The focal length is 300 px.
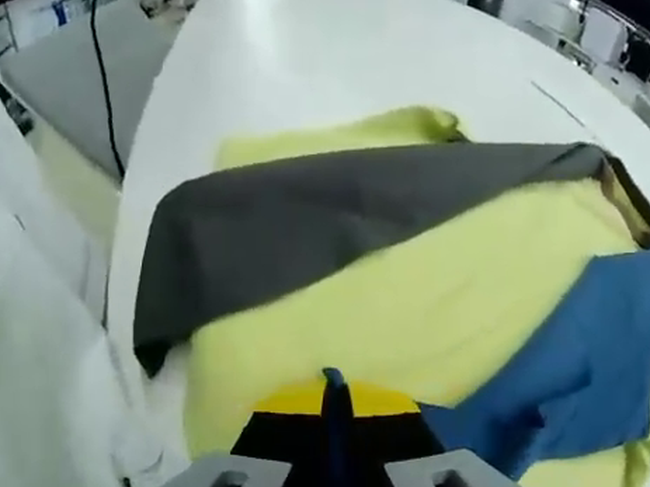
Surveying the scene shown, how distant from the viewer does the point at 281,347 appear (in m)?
0.129

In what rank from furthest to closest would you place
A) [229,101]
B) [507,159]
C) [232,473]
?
[229,101] > [507,159] > [232,473]

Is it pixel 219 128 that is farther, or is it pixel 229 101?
pixel 229 101

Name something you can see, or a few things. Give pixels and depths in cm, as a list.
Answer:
- garment (455, 295): 14.3 cm

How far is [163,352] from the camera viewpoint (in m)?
0.123

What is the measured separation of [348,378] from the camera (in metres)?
0.121

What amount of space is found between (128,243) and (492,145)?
26.7cm

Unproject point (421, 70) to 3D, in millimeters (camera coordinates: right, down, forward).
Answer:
(119, -219, 316)

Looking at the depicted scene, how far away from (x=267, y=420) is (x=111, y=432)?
0.101 m

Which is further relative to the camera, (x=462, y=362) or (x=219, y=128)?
(x=219, y=128)

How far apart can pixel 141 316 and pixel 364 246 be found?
0.119 metres

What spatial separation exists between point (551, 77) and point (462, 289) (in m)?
0.591

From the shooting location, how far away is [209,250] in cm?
14.3

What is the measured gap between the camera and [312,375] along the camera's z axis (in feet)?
0.397

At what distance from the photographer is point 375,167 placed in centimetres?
17.4

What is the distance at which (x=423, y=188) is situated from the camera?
17.2 centimetres

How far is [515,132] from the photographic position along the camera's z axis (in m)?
0.244

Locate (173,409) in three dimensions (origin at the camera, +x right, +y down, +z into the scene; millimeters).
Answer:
(-71, 75, 109)
